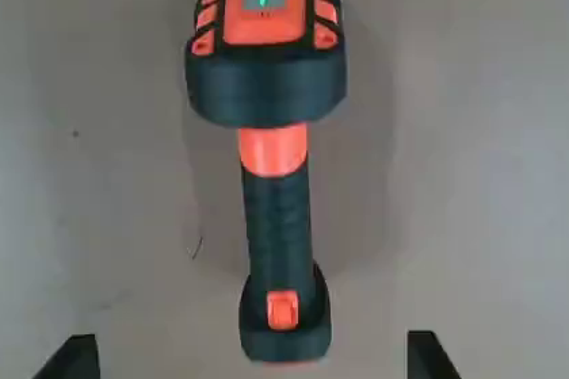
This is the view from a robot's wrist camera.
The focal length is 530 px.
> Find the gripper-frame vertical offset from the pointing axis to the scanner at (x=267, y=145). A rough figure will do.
Move 5 centimeters up.
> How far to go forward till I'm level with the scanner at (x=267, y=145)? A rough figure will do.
7 centimeters in the pointing direction.
